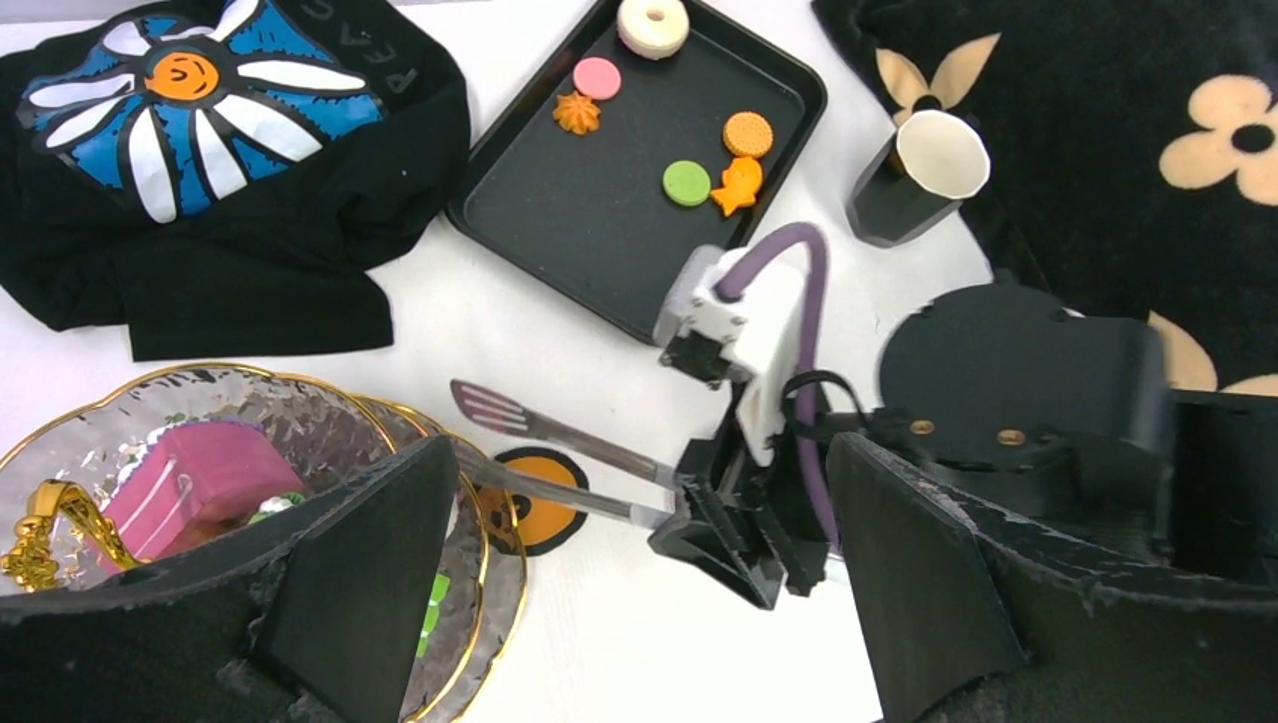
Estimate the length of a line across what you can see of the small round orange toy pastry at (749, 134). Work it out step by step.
Physical span ≈ 4.7 cm
Opposite edges: (724, 134), (772, 134)
Span in the image = 772 − 724 = 48 px
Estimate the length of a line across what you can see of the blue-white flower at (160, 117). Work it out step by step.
Physical span ≈ 18.2 cm
Opposite edges: (71, 165), (309, 39)
Span in the image = √((309 − 71)² + (165 − 39)²) = 269 px
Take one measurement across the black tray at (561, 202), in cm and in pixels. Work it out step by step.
Physical span ≈ 23.8 cm
Opposite edges: (528, 84), (755, 223)
Span in the image = √((755 − 528)² + (223 − 84)²) = 266 px
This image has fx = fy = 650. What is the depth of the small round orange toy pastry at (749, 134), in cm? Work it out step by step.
Depth = focal length × physical span / span in the image = 650 × 4.7 / 48 = 63.6 cm
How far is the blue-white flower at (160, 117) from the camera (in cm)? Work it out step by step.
Depth = focal length × physical span / span in the image = 650 × 18.2 / 269 = 44.0 cm
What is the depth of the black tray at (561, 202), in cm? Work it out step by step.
Depth = focal length × physical span / span in the image = 650 × 23.8 / 266 = 58.2 cm
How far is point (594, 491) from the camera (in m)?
0.50
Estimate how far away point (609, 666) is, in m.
0.47
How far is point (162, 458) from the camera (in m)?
0.22
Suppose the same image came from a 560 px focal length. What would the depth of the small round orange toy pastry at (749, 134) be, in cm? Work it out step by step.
Depth = focal length × physical span / span in the image = 560 × 4.7 / 48 = 54.8 cm
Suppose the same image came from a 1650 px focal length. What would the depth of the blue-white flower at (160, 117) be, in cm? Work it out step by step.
Depth = focal length × physical span / span in the image = 1650 × 18.2 / 269 = 111.6 cm
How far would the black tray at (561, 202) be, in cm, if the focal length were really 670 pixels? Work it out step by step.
Depth = focal length × physical span / span in the image = 670 × 23.8 / 266 = 59.9 cm
